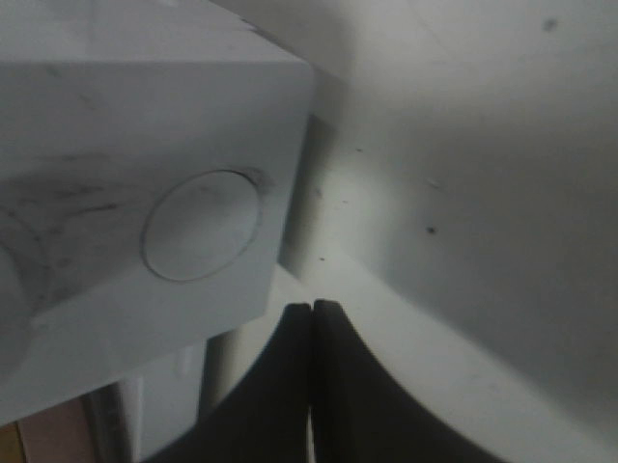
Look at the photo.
Input: Give me the range from the camera to the surface at x=7, y=88. A rough figure will do. Spell it out.
Output: Eighty-eight millimetres.
Input: I'm wondering how far the surface at x=423, y=141 is from the surface at x=7, y=88. A rough figure will do. Spell it out.
Output: Ninety-three millimetres.
Input: distance camera the surface at x=452, y=350
A rough figure will do. Spell it out.
Output: One hundred twenty-nine millimetres.
